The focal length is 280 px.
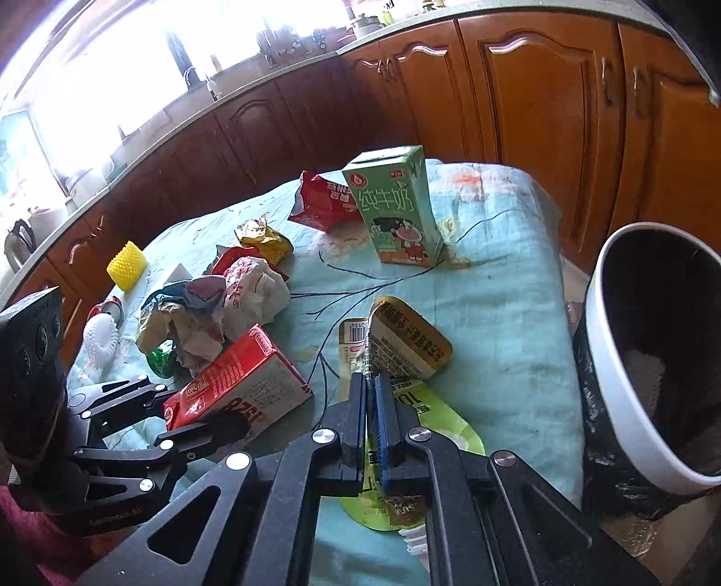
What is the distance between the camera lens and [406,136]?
1069 mm

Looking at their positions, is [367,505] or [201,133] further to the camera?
[201,133]

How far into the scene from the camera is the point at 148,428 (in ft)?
0.596

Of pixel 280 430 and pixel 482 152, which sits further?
pixel 482 152

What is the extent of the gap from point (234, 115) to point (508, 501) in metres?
1.588

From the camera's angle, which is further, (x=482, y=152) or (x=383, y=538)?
(x=482, y=152)

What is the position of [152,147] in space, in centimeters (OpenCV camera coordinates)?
(-108.9, -82.8, 92.1)

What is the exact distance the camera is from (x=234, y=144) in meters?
1.139

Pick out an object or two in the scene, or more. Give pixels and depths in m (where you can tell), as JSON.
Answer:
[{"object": "green spouted pouch", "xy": [406, 356], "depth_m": 0.139}, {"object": "white-rimmed bin", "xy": [609, 361]}]

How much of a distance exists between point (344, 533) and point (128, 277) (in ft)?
1.948

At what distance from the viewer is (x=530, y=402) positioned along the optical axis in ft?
0.386

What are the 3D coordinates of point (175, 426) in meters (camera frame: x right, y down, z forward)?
(-0.105, 0.064, 0.116)

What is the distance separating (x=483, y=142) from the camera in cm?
71.0

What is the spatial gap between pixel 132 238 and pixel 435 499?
179.2cm

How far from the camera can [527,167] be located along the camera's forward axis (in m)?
0.616

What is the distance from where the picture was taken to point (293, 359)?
19.0 cm

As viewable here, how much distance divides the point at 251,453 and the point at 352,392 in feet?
0.335

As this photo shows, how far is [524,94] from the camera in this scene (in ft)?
1.472
